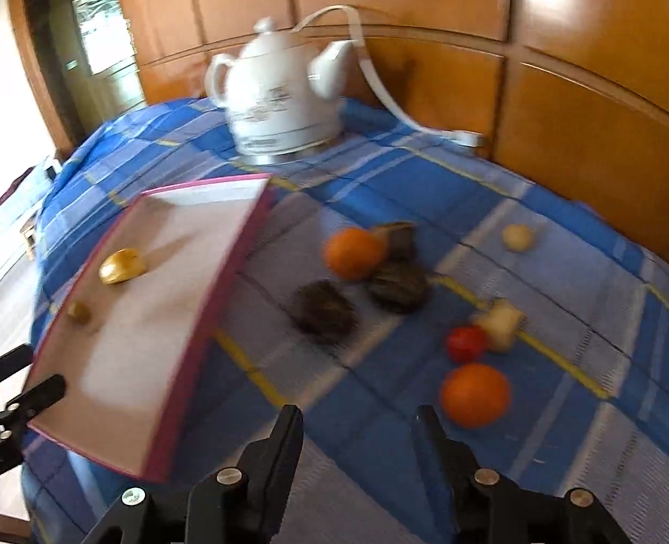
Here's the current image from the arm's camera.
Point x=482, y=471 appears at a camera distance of 6.7 centimeters.
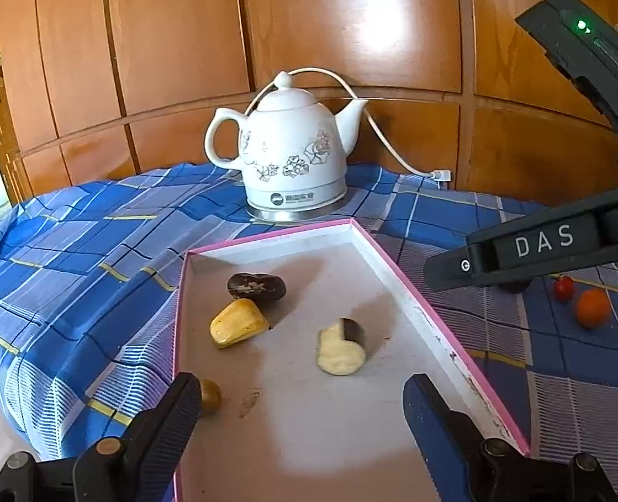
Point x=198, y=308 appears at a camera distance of 30.0 centimeters.
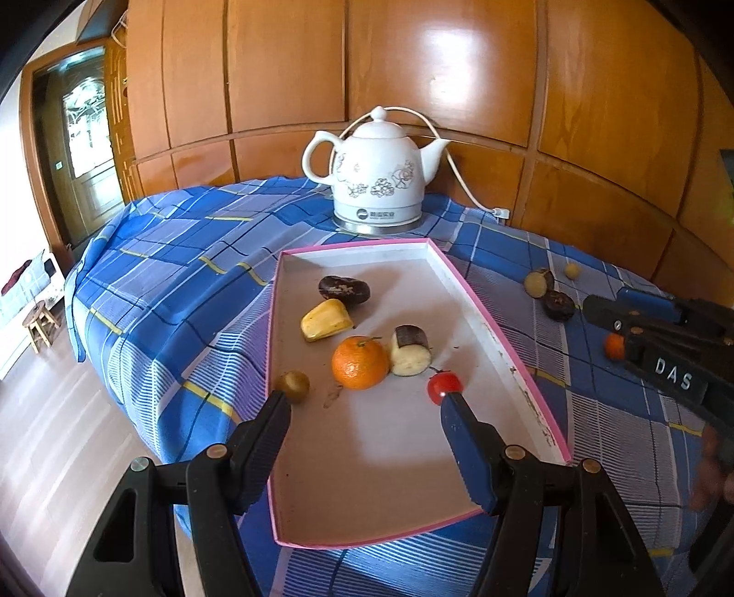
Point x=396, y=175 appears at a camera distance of 36.2 centimeters.
